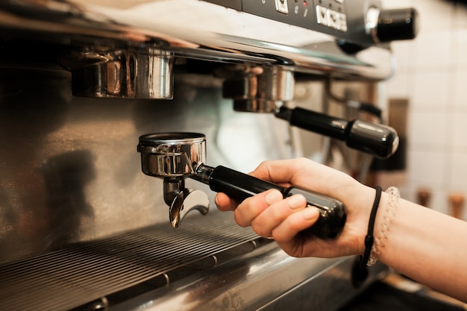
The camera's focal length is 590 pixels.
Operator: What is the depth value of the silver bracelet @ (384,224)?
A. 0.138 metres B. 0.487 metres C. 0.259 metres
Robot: B. 0.487 metres
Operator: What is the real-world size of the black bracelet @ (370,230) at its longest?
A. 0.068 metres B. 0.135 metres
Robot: A. 0.068 metres
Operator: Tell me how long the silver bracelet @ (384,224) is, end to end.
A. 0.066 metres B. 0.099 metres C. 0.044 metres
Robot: A. 0.066 metres
